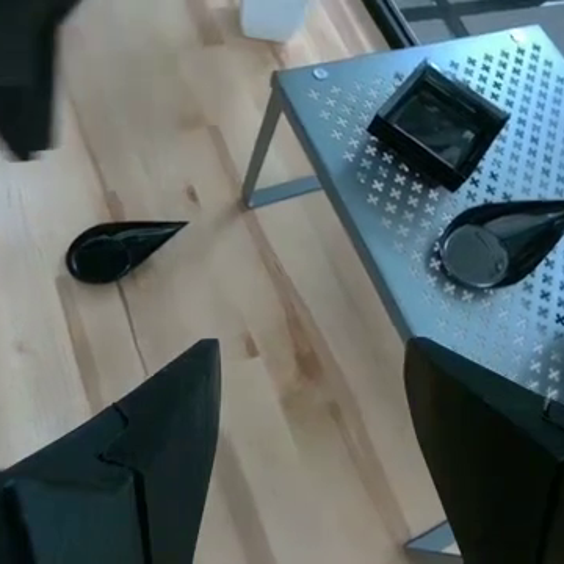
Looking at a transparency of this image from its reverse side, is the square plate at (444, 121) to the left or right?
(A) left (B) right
A

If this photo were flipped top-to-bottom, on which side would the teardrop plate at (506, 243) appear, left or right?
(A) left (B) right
B

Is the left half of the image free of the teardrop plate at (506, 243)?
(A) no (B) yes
B

